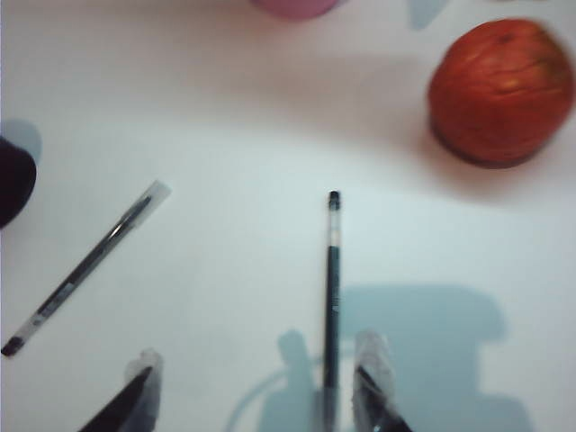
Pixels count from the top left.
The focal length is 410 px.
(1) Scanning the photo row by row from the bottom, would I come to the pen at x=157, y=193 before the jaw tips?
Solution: no
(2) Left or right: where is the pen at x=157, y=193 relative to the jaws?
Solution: left
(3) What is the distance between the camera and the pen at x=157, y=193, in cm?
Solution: roughly 29.6 cm
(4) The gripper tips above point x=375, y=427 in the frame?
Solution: yes
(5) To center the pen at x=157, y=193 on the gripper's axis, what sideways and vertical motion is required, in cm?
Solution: 9.3 cm to the left, 6.0 cm down
